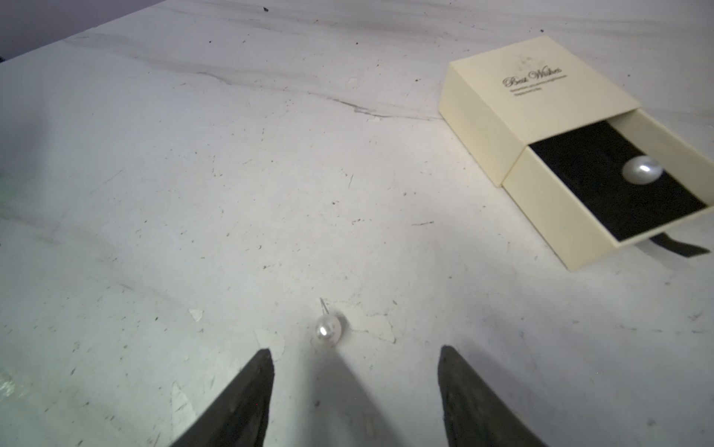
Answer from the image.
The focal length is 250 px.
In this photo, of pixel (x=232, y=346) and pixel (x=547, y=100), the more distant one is pixel (x=547, y=100).
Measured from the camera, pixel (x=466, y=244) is 145 mm away.
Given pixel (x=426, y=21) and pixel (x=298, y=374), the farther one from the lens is pixel (x=426, y=21).
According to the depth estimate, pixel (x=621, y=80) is 211 mm from the camera.
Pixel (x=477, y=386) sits 73 mm from the camera.
